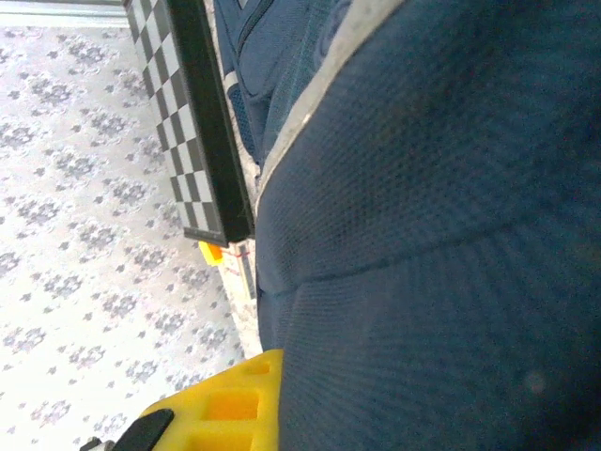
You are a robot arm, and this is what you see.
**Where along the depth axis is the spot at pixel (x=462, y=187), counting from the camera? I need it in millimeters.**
55 millimeters

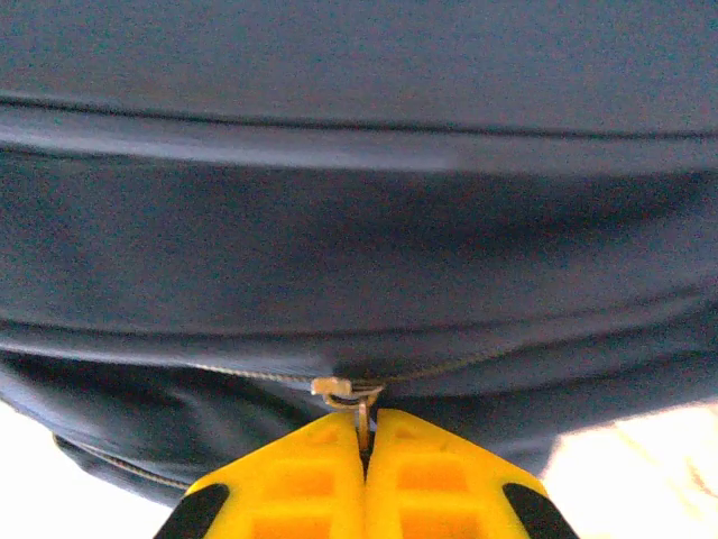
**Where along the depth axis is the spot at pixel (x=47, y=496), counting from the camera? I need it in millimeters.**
196 millimeters

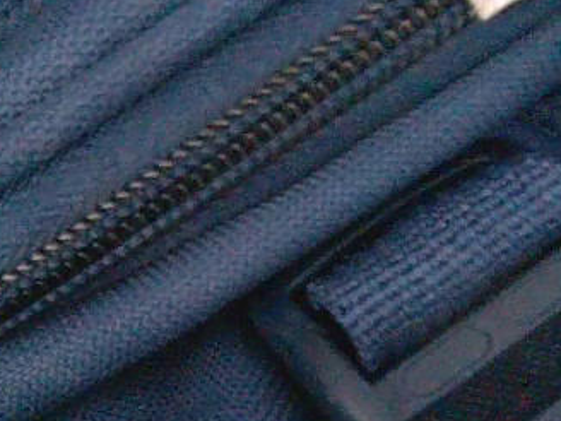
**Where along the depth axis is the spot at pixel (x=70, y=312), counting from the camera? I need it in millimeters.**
67 millimeters

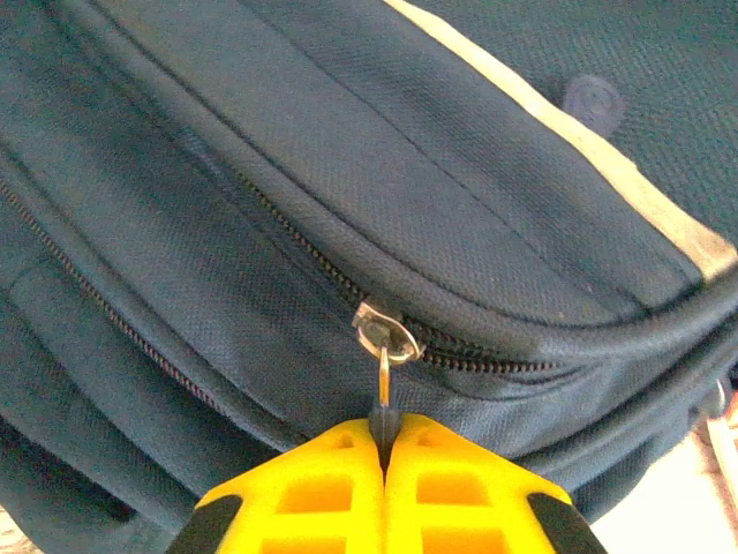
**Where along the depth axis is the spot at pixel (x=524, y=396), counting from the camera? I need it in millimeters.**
93 millimeters

